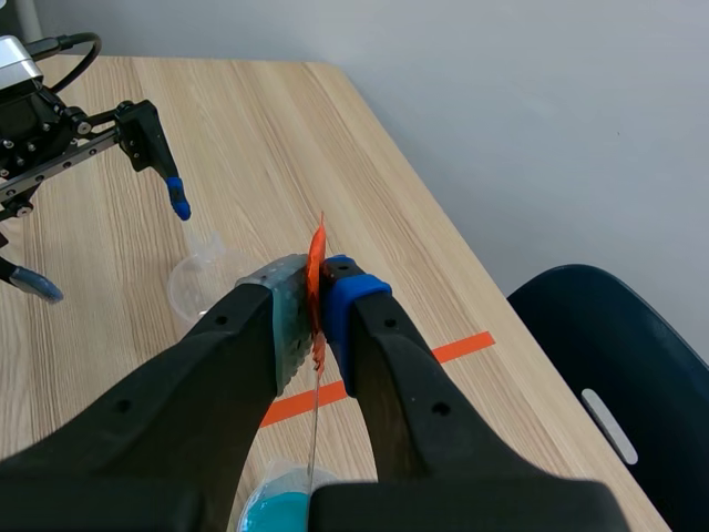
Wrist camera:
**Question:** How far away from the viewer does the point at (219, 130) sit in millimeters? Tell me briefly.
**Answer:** Its depth is about 679 mm.

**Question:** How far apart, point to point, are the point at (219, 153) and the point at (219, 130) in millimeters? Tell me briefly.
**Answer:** About 56 mm, straight-line.

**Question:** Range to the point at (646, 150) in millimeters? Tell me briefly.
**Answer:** It's about 900 mm away.

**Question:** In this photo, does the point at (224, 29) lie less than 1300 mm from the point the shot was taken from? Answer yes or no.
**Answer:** yes

